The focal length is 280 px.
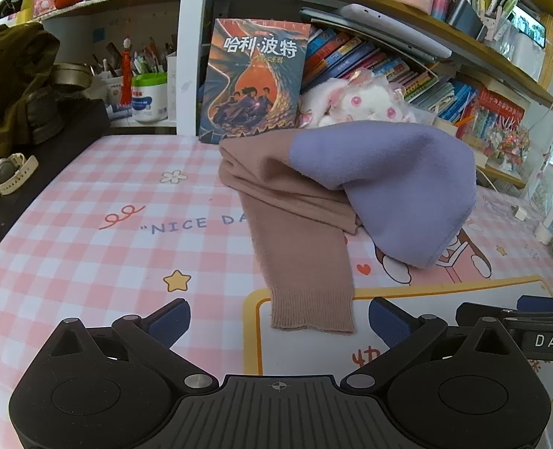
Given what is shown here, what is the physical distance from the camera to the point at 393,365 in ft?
0.201

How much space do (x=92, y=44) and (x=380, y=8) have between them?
0.764 m

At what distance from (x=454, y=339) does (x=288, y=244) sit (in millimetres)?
219

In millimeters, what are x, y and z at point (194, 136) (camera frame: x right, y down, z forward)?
(-152, -165, 483)

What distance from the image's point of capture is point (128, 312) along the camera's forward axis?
0.203m

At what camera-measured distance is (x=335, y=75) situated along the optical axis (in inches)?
19.54

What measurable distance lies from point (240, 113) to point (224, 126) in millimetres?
35

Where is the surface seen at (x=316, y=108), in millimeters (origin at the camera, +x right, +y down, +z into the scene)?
(67, -198, 440)

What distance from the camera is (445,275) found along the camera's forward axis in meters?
0.290

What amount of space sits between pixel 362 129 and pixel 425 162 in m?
0.065

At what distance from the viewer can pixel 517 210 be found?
1.517 feet

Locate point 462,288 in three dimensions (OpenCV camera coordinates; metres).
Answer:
(0.228, 0.077, 0.276)

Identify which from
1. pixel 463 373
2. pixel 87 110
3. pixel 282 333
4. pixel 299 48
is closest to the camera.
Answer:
pixel 463 373

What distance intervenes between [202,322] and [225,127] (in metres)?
0.344

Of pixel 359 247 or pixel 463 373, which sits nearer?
pixel 463 373

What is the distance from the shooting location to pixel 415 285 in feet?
0.891

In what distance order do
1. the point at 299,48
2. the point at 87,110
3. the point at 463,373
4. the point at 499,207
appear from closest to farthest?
the point at 463,373 < the point at 299,48 < the point at 87,110 < the point at 499,207

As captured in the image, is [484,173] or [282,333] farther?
[484,173]

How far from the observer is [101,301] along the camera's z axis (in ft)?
0.667

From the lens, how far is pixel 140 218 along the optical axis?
0.296m

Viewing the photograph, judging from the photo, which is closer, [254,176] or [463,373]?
[463,373]

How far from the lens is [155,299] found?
0.716ft

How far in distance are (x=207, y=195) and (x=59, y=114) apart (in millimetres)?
343
